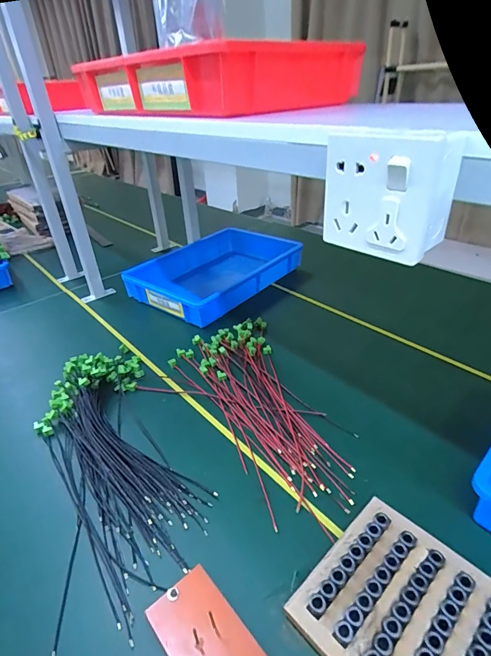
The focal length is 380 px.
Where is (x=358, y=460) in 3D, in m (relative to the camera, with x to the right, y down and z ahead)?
(0.165, 0.193, 0.551)

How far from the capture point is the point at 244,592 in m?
0.42

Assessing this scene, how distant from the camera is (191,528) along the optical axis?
0.48 metres

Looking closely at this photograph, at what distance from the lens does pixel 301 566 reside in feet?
1.44

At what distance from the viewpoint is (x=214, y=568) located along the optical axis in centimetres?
44.0

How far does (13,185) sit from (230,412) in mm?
1780

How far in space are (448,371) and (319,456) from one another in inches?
11.54

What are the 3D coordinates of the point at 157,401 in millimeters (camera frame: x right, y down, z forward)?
(-157, 130, 676)

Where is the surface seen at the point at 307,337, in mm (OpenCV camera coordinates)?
(134, 20, 818)

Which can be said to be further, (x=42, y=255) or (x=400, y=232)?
(x=42, y=255)

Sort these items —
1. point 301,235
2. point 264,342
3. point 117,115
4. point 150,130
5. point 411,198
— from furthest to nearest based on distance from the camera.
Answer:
point 301,235 → point 264,342 → point 117,115 → point 150,130 → point 411,198

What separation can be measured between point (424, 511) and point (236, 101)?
22.78 inches

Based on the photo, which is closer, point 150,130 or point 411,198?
point 411,198

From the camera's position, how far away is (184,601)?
0.40m

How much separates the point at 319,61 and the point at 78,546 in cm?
72.2

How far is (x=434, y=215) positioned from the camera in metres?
0.27

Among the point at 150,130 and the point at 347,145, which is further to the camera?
the point at 150,130

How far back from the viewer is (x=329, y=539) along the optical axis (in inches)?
18.21

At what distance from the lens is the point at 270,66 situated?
0.49 m

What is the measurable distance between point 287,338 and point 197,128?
0.47 m

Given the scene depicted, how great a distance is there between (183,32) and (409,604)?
0.74 m

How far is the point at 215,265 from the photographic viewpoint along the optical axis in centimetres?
115.5

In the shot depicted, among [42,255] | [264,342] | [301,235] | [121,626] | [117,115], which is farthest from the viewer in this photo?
[301,235]
